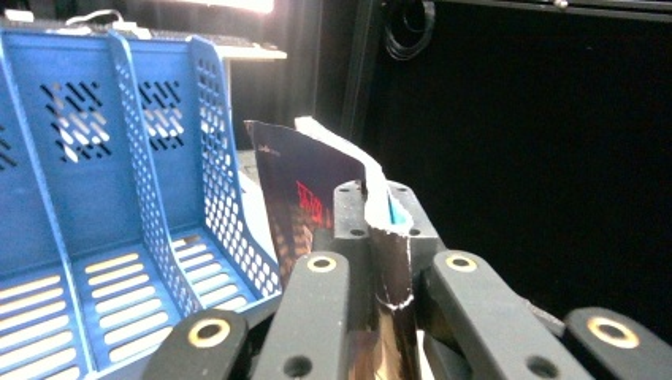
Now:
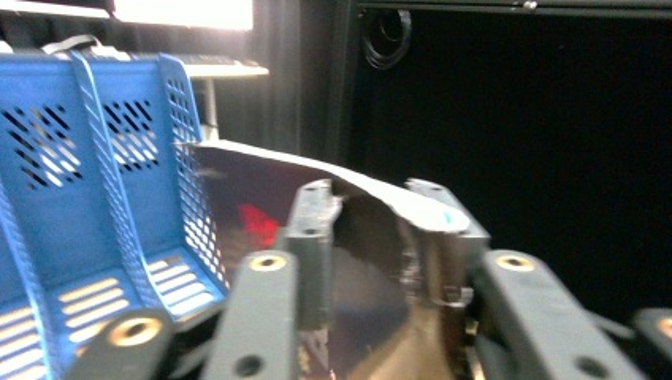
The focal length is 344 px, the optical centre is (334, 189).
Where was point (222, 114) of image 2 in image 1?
[237, 97]
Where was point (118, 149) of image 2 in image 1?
[146, 128]
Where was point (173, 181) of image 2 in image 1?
[197, 162]
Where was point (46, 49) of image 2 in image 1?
[68, 22]
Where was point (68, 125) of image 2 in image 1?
[101, 102]
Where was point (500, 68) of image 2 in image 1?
[523, 67]
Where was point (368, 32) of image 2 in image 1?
[390, 21]
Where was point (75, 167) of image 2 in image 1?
[104, 143]
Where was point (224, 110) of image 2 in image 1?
[239, 92]
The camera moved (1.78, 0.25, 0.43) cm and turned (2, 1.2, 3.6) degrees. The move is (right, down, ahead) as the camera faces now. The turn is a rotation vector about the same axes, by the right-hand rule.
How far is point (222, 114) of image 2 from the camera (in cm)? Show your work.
In image 1: (237, 97)
Lens distortion: small
Without the rotation = (237, 97) rotated by (-2, -1.2, -3.6) degrees = (225, 116)
Disparity in x = 225 - 222 = 3 px, too small to triangulate
Estimated depth ≈ 221.0 cm
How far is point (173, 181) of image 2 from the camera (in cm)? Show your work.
In image 1: (197, 162)
Lens distortion: small
Without the rotation = (197, 162) rotated by (-2, -1.2, -3.6) degrees = (188, 183)
Disparity in x = 188 - 173 = 15 px
Pixels from centre = 188 - 334 = -146 px
Depth = (focal length * move right - pixels from centre * move ahead) / disparity = (344 * 1.78 - (-146) * 0.43) / 15 = (612.32 - (-62.78)) / 15 = 675.1 / 15 = 45.0 cm
